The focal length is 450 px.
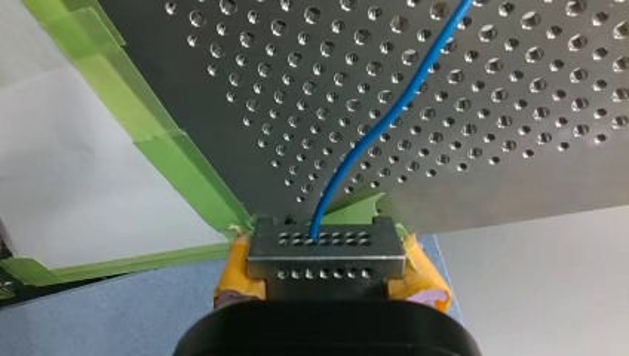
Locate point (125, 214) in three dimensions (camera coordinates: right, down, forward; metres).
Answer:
(-0.169, 0.021, 0.397)

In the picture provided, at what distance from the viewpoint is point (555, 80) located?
245 millimetres

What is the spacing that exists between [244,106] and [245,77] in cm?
2.2

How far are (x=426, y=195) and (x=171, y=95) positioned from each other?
18.9cm

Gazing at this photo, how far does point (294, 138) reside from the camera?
30.0 cm

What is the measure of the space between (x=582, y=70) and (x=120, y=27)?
10.06 inches

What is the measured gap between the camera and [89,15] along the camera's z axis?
9.89 inches

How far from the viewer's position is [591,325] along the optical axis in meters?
0.539

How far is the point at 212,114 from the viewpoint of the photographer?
294 mm

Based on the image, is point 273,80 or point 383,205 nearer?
point 273,80

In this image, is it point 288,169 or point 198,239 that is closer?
point 288,169

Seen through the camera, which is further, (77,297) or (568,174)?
(77,297)

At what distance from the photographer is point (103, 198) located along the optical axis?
38.2cm

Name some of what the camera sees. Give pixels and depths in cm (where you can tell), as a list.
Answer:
- green tape (184, 162): 33.1 cm
- perforated metal block (327, 248)

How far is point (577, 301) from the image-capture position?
51.1cm

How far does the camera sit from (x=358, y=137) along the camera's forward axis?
293 mm

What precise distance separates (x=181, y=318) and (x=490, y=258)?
0.345 m

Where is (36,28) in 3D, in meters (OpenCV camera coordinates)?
(-0.165, -0.095, 0.263)
